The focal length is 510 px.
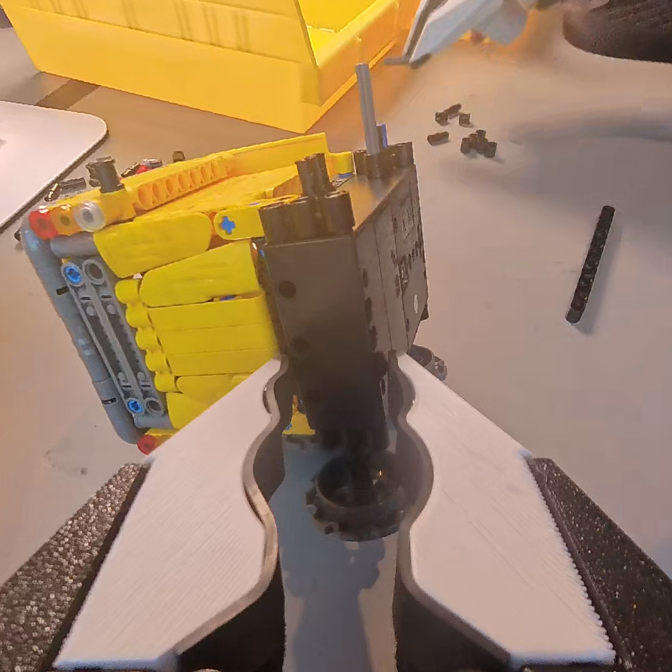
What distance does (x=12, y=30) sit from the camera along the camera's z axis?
1.842ft

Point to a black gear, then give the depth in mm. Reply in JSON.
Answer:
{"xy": [357, 502], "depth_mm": 150}

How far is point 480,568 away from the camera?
0.228 feet

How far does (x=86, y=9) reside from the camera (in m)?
0.421

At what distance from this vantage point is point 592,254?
29.7 centimetres

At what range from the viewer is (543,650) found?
5.8cm

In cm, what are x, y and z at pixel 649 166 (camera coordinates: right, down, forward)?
(22.2, -11.3, 37.3)

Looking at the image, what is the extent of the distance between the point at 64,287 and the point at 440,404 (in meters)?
0.119

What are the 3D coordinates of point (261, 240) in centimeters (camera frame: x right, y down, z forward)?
(-1.9, -2.3, 14.0)

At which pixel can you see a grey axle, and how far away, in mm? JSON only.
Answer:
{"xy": [365, 109], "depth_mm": 187}

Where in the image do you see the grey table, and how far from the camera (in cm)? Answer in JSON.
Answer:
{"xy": [597, 463], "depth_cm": 21.2}

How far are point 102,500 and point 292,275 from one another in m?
0.070

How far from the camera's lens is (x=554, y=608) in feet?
0.207

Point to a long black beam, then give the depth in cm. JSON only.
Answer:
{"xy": [590, 263], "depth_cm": 29.2}

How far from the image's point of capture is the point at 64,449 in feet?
0.735

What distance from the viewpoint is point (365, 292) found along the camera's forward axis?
0.434 feet
